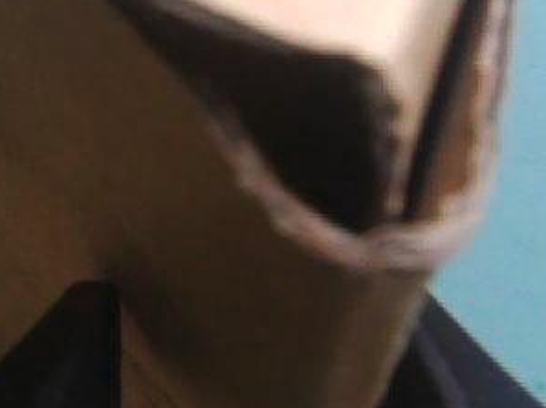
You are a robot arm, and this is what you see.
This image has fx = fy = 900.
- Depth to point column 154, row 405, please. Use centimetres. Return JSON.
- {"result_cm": 15.1}
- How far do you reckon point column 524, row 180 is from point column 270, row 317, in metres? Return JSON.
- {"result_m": 0.192}
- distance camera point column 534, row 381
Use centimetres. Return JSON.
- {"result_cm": 24.0}
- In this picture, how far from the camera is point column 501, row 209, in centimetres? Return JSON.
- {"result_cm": 26.6}
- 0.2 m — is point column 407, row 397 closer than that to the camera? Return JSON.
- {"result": true}
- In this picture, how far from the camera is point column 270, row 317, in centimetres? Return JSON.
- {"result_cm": 9.5}
